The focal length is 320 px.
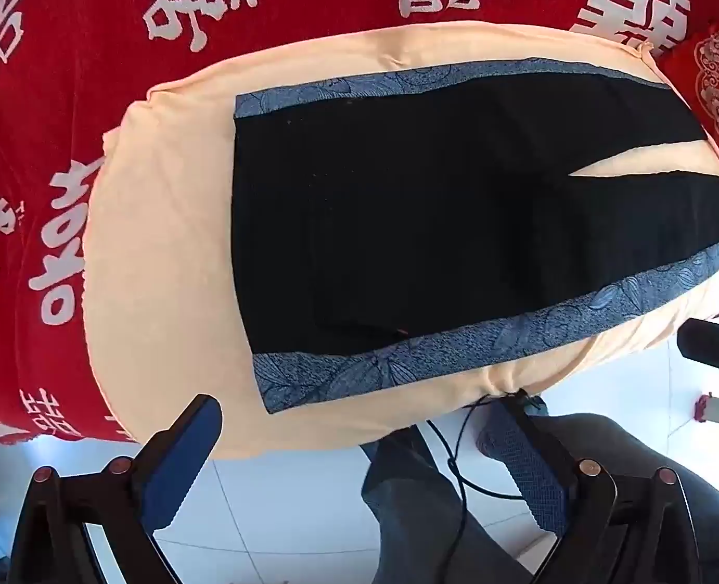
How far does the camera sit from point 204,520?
75.7 cm

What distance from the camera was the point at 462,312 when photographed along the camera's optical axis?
281 millimetres

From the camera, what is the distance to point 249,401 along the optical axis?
1.007 ft

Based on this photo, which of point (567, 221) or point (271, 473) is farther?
point (271, 473)

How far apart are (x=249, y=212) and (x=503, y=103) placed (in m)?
0.331

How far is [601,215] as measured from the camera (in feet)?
0.887

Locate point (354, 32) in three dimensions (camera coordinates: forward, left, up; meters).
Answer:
(0.366, 0.005, 0.392)

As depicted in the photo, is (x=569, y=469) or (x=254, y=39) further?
(x=254, y=39)

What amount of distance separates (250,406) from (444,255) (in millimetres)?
248

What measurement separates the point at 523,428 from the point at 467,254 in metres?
0.219

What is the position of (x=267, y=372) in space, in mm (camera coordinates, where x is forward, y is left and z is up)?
(266, 81, -70)

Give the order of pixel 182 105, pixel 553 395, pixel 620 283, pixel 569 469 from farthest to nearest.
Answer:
1. pixel 553 395
2. pixel 182 105
3. pixel 620 283
4. pixel 569 469

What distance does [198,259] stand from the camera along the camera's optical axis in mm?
318

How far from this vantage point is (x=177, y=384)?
306mm

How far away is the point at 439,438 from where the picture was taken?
2.449 ft

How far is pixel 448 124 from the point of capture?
32.7 cm

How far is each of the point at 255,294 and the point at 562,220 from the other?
0.313 meters

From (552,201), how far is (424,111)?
0.183 meters

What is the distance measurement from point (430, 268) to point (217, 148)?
0.296 m

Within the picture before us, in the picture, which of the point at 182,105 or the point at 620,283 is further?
the point at 182,105

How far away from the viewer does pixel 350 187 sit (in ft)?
1.004

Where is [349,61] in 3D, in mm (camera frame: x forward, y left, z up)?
(378, 12, 336)

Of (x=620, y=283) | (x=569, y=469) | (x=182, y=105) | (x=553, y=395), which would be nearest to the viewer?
(x=569, y=469)
